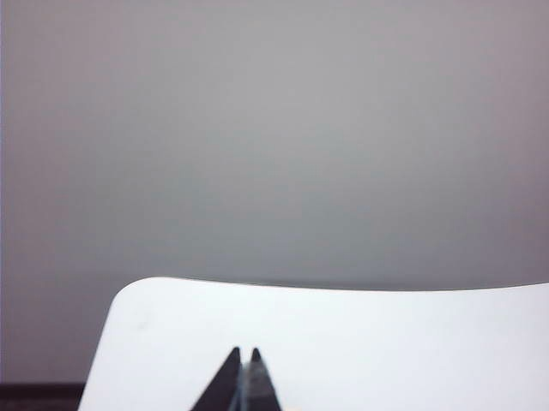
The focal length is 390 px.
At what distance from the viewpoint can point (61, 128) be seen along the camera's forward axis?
2.376ft

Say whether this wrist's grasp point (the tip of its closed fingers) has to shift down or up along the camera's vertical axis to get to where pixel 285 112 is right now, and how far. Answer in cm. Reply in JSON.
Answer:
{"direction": "up", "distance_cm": 22.1}

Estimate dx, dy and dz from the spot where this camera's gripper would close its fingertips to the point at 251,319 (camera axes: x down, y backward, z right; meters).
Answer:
(0.097, -0.369, -0.027)

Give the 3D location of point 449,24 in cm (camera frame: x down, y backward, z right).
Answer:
(-33.2, -71.3, 30.4)

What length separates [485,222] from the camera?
0.94 metres

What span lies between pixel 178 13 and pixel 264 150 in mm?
284

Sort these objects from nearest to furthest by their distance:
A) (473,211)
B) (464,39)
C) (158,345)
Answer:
1. (158,345)
2. (464,39)
3. (473,211)

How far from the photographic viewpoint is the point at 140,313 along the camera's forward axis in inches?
17.80

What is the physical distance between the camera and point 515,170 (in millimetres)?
879

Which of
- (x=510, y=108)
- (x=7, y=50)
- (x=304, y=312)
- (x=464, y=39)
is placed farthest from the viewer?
(x=510, y=108)

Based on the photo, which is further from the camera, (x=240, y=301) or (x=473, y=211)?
(x=473, y=211)

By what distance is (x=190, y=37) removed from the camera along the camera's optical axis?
676 millimetres

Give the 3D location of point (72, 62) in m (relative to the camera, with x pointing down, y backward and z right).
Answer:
(-0.248, -0.674, -0.361)

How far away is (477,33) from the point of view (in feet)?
2.38

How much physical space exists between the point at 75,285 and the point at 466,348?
2.667 feet

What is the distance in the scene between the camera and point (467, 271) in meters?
1.01

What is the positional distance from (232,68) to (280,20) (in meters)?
0.12

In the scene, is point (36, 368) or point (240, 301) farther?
point (36, 368)

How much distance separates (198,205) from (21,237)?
37.5 centimetres

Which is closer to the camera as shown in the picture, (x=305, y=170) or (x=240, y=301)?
(x=240, y=301)

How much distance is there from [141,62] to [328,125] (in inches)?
14.22

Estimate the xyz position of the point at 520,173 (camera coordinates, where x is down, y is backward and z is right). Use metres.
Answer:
(-0.075, -0.884, 0.538)

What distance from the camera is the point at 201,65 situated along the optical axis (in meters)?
0.70

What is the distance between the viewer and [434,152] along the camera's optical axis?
0.83 m

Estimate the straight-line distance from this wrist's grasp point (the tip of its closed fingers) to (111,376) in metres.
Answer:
0.34

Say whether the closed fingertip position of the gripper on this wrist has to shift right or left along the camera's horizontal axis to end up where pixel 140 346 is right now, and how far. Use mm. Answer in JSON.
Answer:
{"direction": "left", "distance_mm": 139}

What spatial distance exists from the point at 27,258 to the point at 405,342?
79.8 cm
